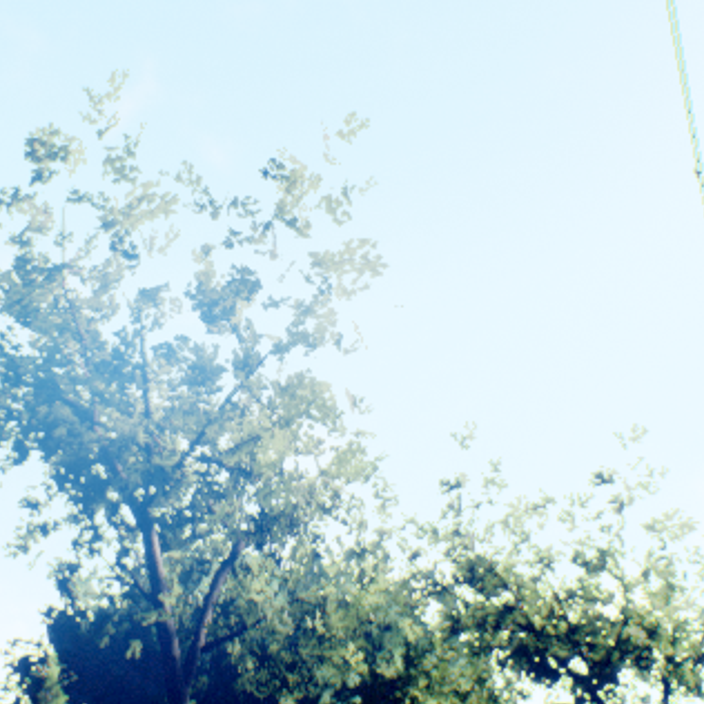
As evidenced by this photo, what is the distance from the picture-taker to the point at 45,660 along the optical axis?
6939cm

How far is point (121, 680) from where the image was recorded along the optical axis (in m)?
62.9

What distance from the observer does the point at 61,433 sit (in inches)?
786

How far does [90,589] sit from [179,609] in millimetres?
50923

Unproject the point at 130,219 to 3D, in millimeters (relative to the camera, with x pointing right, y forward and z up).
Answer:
(-6220, 18827, 3625)

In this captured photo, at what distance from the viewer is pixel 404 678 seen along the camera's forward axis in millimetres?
68191

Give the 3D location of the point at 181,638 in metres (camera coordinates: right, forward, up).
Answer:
(-5.51, 22.07, -8.95)

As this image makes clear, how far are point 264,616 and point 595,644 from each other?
2485 cm

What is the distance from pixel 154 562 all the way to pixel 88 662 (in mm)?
56085

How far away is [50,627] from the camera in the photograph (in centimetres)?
6468

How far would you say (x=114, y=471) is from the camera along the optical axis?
20.6 m

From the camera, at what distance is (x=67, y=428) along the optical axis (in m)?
21.0

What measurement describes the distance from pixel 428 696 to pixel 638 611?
26.3 m

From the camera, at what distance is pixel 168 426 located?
1840cm

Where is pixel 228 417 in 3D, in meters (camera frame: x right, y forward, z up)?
(-3.04, 16.58, -1.55)

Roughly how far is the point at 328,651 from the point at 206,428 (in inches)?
335

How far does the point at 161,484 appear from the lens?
58.7 ft
